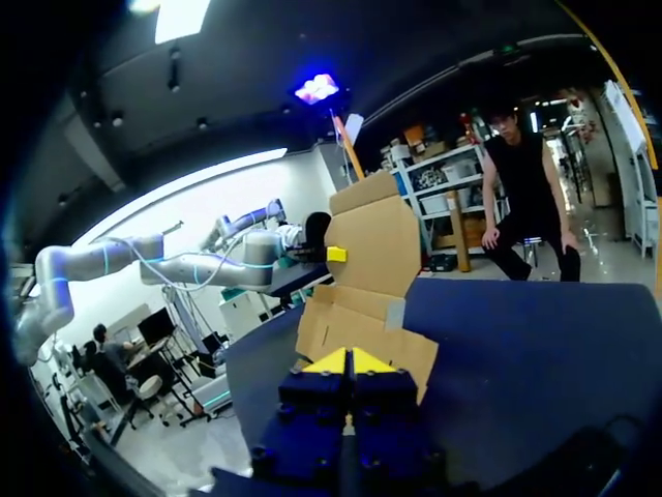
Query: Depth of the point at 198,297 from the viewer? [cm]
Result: around 254.0 centimetres
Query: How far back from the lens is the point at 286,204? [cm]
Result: around 337.3 centimetres
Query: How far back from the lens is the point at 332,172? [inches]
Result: around 142.6 inches
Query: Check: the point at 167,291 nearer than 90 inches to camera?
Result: yes
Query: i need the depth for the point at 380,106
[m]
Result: around 2.801 metres
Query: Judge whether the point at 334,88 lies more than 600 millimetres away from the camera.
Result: yes
